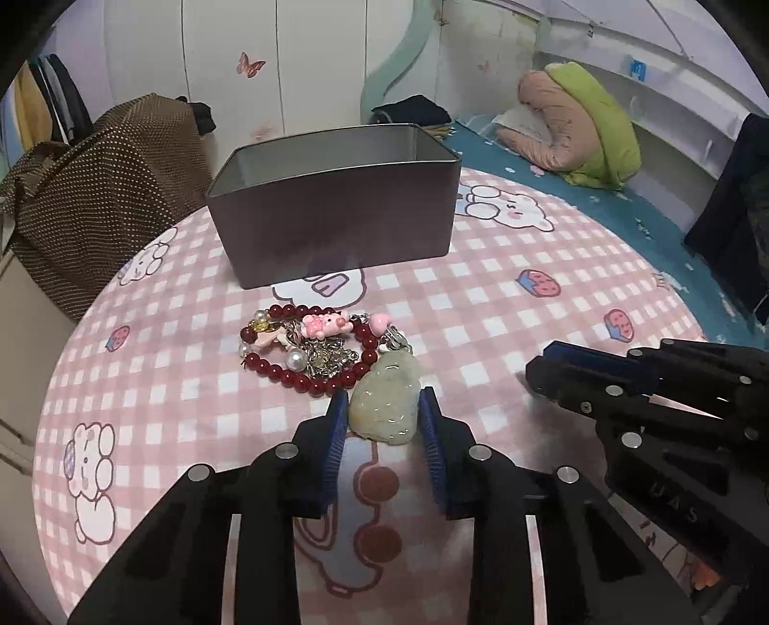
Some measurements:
The estimated depth of the open grey metal tin near (337,216) from the camera is 6.1 inches.
The pale green jade pendant near (385,406) is roughly 1.1 inches across.
Of the pale green jade pendant near (385,406) and the pink checked tablecloth near (504,312), the more distant from the viewpoint is the pink checked tablecloth.
